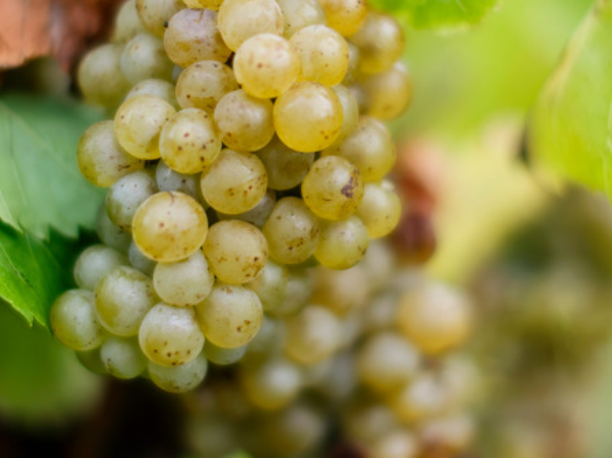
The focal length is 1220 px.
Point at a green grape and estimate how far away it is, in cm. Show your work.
Position in the image: (169, 226)
Opposite edges: (133, 238), (206, 215)
Span in the image = √((206 - 133)² + (238 - 215)²) = 77 px
Actual span ≈ 1.3 cm
Depth = focal length · actual span / span in the image = 1220 · 1.3 / 77 = 20.6 cm
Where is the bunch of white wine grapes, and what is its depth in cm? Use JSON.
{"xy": [232, 156], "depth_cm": 21.9}
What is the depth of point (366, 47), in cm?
23.9
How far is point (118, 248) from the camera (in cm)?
23.5
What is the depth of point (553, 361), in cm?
37.8
